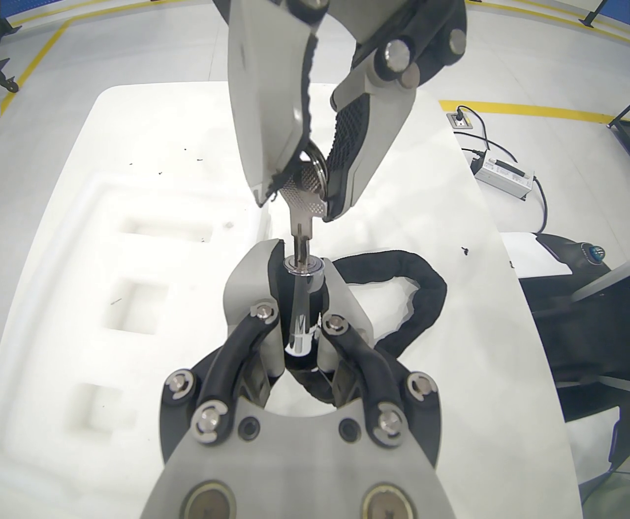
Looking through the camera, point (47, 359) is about 19.9 centimetres away.
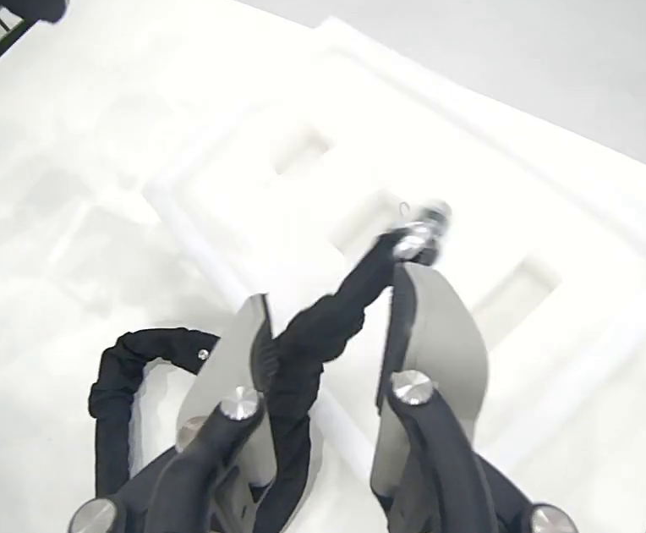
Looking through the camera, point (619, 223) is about 25.3 centimetres away.
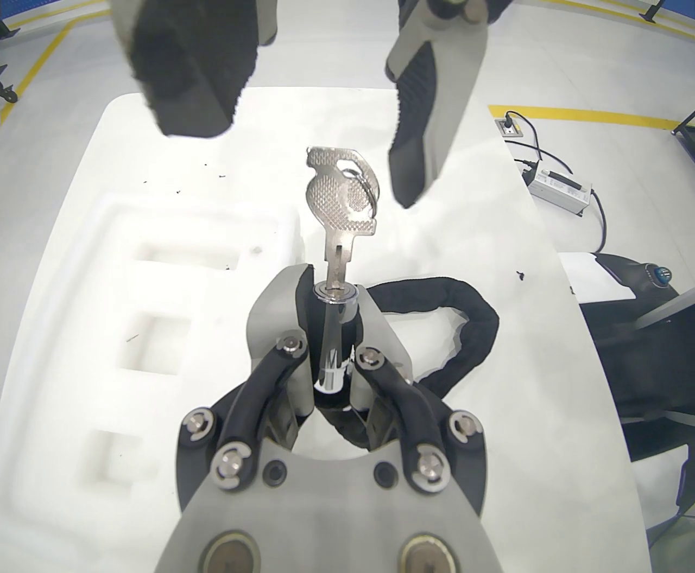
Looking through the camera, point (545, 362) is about 24.9 centimetres away.
